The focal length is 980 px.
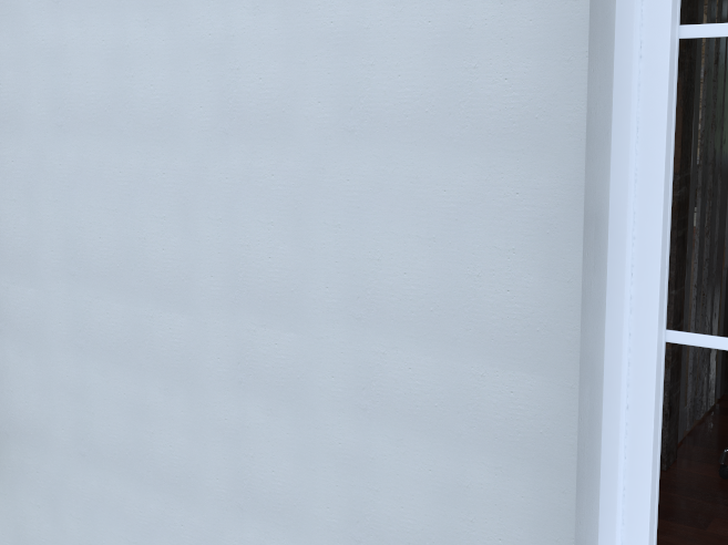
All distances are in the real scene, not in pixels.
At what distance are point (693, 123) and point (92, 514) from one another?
3144 mm

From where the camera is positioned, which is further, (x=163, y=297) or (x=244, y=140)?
(x=163, y=297)

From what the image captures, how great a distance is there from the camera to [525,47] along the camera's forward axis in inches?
78.8

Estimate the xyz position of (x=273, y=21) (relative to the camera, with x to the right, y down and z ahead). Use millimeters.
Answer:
(-217, -601, 2328)

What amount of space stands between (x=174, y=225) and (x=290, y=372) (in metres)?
0.52

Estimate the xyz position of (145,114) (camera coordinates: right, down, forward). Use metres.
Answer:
(-0.59, -0.43, 2.61)

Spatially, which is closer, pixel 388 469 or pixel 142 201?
pixel 388 469

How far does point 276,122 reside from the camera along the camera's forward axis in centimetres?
238

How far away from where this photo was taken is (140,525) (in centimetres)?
292

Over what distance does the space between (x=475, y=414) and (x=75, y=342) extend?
1338 millimetres

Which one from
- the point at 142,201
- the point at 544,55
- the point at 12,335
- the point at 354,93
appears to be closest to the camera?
the point at 544,55

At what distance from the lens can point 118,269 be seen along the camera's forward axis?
278cm

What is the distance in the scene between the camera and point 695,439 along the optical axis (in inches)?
203

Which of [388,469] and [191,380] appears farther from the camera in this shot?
[191,380]

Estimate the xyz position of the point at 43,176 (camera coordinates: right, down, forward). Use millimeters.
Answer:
(-963, -288, 2887)

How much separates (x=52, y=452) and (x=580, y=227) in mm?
1919

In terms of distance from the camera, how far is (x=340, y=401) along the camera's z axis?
2422mm

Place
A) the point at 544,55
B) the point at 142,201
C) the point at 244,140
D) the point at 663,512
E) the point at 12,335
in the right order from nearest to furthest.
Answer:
the point at 544,55, the point at 244,140, the point at 142,201, the point at 12,335, the point at 663,512

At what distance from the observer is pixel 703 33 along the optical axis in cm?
173

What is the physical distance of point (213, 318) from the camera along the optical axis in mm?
2607

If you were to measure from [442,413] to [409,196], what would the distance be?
50 cm

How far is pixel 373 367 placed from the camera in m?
2.35

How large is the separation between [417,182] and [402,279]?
0.23 metres
